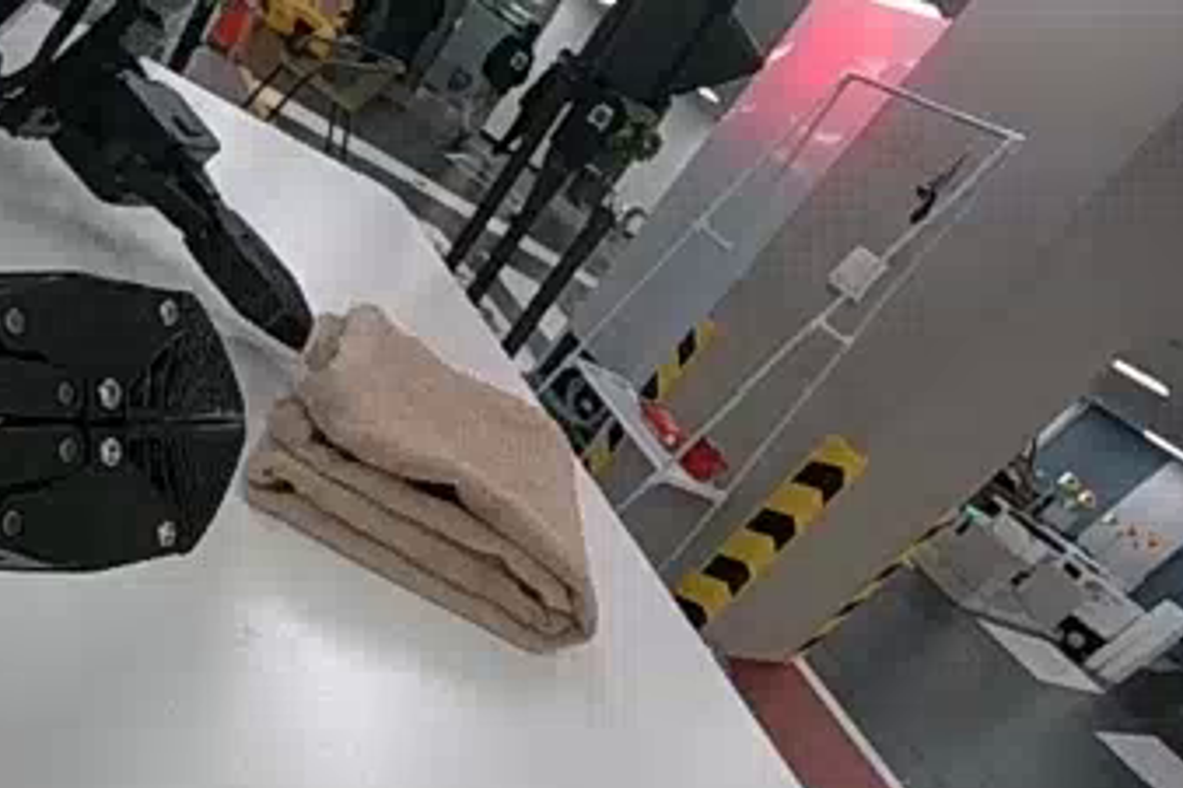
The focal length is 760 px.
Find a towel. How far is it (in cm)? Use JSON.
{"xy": [446, 457], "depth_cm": 36.7}
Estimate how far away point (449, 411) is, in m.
0.42
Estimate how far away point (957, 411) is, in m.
2.08
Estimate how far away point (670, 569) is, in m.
2.31
